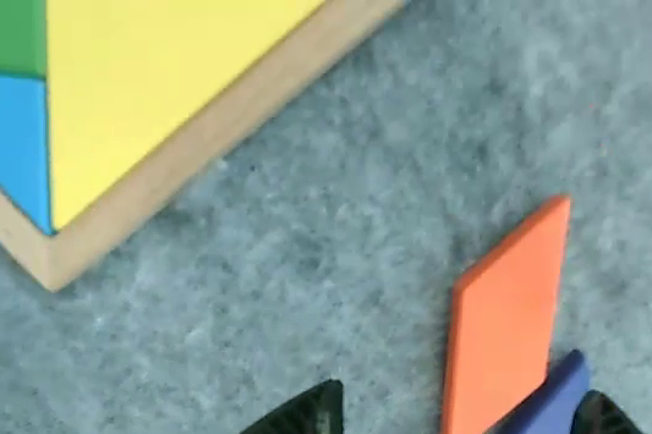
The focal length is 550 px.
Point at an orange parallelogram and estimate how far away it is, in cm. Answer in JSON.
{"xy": [504, 300], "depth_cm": 13.8}
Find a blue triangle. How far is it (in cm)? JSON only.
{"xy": [10, 104], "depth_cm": 11.9}
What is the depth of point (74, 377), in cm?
14.5
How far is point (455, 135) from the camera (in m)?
0.14
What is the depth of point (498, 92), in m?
0.13
